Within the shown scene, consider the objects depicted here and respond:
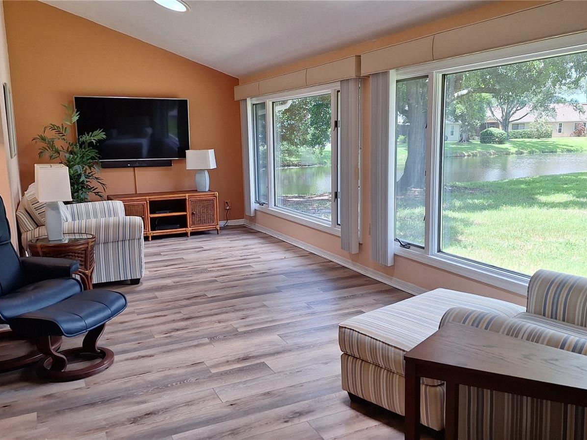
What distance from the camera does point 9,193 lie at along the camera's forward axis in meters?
3.87

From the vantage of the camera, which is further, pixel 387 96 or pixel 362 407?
pixel 387 96

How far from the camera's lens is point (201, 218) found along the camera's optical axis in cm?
716

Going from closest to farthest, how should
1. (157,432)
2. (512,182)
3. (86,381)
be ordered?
1. (157,432)
2. (86,381)
3. (512,182)

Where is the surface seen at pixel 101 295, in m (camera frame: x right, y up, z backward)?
(-1.20, -0.47, -3.14)

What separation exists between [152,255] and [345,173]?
2561mm

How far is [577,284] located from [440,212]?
1.81 metres

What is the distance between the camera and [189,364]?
10.1 ft

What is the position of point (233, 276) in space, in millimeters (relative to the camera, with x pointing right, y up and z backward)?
(-600, -566, -5008)

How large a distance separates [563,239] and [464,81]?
54.8 inches

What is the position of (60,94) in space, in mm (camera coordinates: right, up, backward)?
(-3099, 1668, -6706)

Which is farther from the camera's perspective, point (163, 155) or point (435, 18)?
point (163, 155)

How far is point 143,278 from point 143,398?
2.46m

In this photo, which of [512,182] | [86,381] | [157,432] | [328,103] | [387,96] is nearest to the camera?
[157,432]

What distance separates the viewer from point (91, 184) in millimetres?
6964

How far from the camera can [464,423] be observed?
6.48 feet

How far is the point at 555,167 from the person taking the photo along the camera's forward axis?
10.8ft

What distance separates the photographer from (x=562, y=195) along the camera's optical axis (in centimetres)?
325

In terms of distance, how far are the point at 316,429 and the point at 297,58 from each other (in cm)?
446

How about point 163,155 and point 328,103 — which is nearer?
point 328,103

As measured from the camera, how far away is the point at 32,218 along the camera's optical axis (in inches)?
176

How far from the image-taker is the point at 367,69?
451 centimetres

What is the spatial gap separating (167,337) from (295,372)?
3.47 ft
